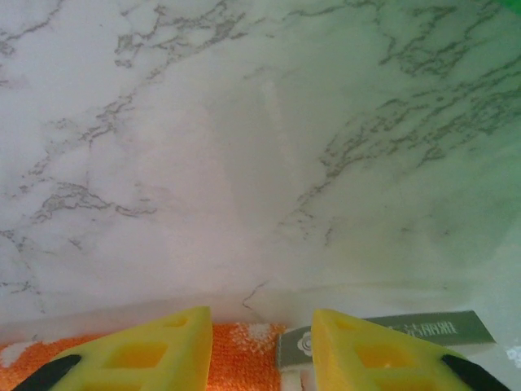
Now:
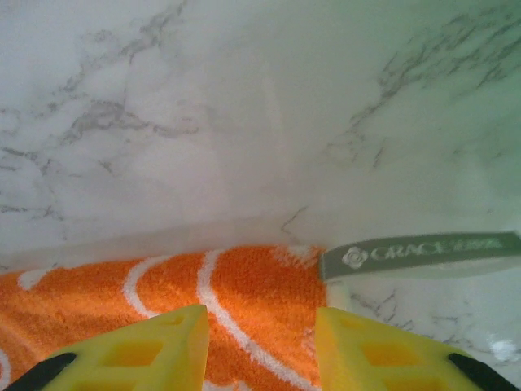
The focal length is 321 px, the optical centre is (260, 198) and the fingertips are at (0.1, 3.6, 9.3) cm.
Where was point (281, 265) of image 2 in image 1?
[239, 349]
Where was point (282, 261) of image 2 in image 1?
[240, 344]
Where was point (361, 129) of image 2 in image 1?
[309, 208]
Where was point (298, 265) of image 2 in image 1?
[255, 349]
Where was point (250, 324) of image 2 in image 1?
out of view
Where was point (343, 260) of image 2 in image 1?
[298, 345]
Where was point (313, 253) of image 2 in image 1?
[271, 336]
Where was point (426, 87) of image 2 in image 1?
[368, 167]
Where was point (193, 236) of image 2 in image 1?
[159, 311]
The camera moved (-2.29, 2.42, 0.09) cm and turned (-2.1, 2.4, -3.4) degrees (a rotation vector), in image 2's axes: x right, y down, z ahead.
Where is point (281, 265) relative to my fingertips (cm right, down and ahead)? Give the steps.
Same point in image 1: (239, 349)
Lens distortion: small
With the camera's turn undone = (239, 349) rotated by (2.1, -2.4, 3.4) degrees = (217, 334)
Parallax in y = 334 - 265 = 69 px
Pixels from centre = 334 - 198 = 136 px
Depth = (focal length × move down - pixels from centre × move ahead) / parallax = (321 × 2.42 - 136 × 0.09) / 69 = (776.82 - 12.24) / 69 = 764.58 / 69 = 11.1 cm
Right of the camera = (x - centre x) × depth / focal length = (281 - 260) × 11.1 / 321 = 0.7 cm
Down from the camera = (y - centre y) × depth / focal length = (265 - 198) × 11.1 / 321 = 2.3 cm
Offset = (right, down, depth) - fingertips = (0.7, 2.3, 11.1) - (0.1, 3.6, 9.3) = (0.6, -1.3, 1.8) cm
Would closing now pinch that exact spot? no
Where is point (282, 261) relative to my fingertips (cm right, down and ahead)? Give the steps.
Same point in image 1: (240, 344)
Lens distortion: small
With the camera's turn undone = (240, 344) rotated by (2.1, -2.4, 3.4) degrees = (219, 329)
Parallax in y = 329 - 261 = 68 px
Pixels from centre = 329 - 198 = 131 px
Depth = (focal length × move down - pixels from centre × move ahead) / parallax = (321 × 2.42 - 131 × 0.09) / 68 = (776.82 - 11.79) / 68 = 765.03 / 68 = 11.3 cm
Right of the camera = (x - centre x) × depth / focal length = (282 - 260) × 11.3 / 321 = 0.8 cm
Down from the camera = (y - centre y) × depth / focal length = (261 - 198) × 11.3 / 321 = 2.2 cm
Offset = (right, down, depth) - fingertips = (0.8, 2.2, 11.3) - (0.1, 3.6, 9.3) = (0.7, -1.4, 2.0) cm
Would closing now pinch that exact spot? no
